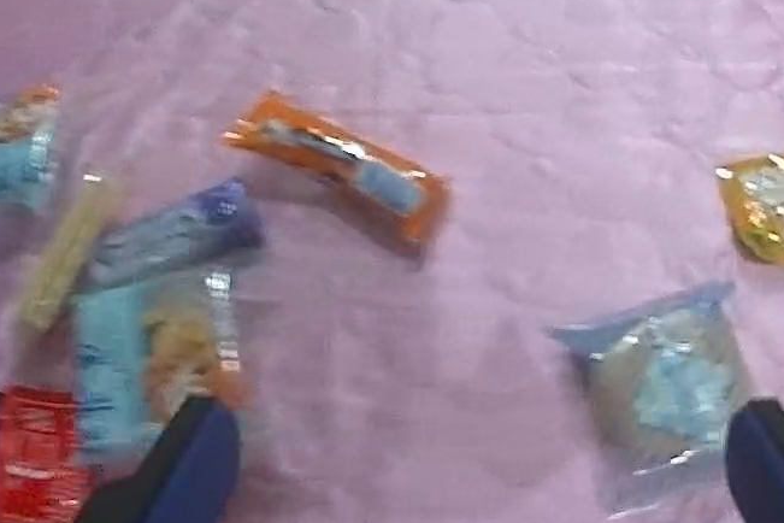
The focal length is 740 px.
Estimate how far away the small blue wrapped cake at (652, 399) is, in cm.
25.7
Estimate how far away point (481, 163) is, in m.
0.323
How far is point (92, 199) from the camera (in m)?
0.296
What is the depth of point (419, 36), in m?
0.378
